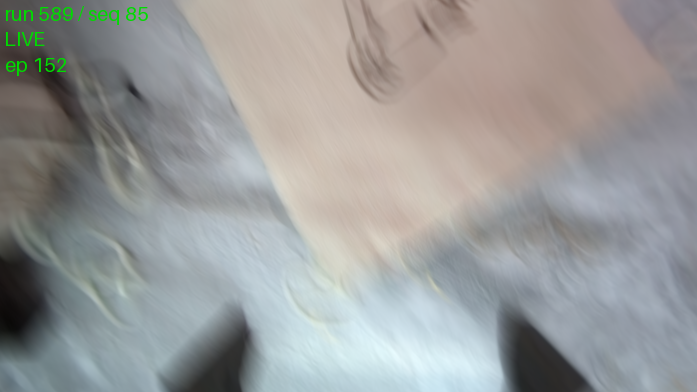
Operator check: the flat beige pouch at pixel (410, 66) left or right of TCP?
right
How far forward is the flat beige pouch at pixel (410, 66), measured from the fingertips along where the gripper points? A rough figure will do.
13cm
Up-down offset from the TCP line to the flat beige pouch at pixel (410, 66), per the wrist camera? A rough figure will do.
4cm up
